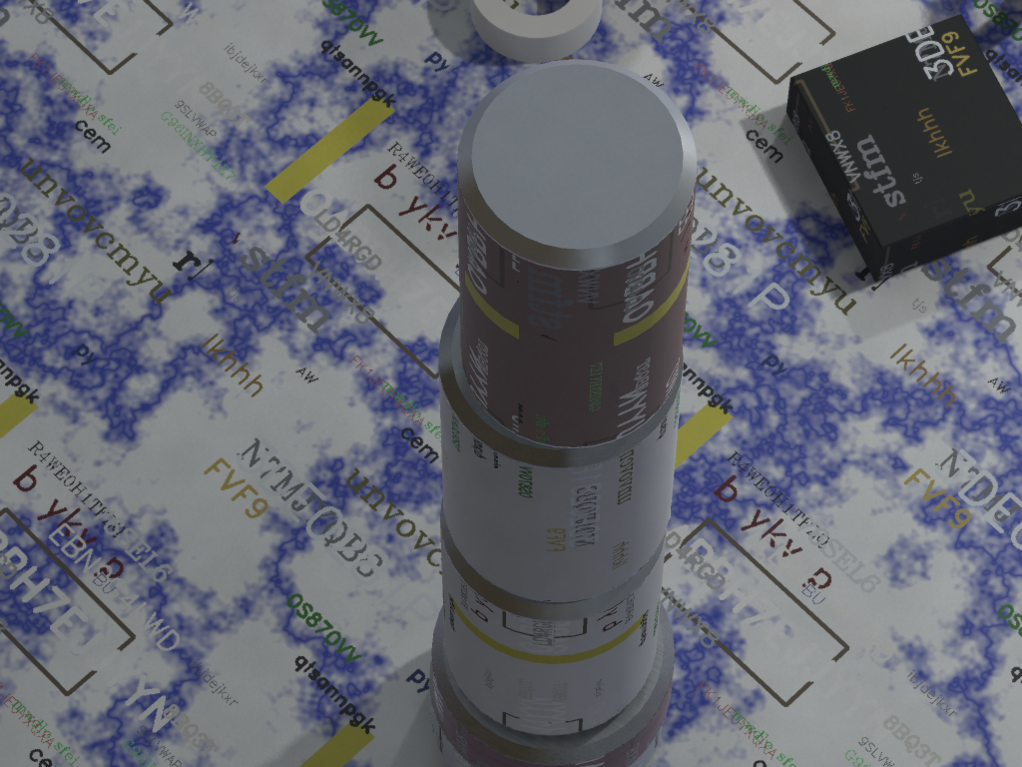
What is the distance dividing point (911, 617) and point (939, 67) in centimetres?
22.1

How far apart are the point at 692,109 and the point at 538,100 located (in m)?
0.479

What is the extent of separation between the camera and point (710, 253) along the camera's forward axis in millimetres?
1565

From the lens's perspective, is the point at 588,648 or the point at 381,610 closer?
the point at 588,648

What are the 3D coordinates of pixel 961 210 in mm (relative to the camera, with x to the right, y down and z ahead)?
(171, -66, 1541)

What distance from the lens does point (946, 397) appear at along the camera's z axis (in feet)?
5.046

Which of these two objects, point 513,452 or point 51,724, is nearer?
point 513,452

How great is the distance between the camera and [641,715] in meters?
1.407

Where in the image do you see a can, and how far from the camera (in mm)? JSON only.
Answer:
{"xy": [574, 251], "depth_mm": 1099}

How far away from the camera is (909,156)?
155.2 centimetres

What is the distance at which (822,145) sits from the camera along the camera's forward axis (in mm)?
1559

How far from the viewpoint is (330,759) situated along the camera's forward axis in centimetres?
147.3

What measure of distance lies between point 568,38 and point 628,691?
31.4 cm

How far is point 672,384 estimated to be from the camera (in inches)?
47.56

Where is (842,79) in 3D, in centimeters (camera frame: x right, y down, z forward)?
(12.8, -11.7, 156.7)

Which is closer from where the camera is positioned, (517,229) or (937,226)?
(517,229)

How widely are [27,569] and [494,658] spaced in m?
0.235

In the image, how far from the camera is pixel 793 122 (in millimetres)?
1586
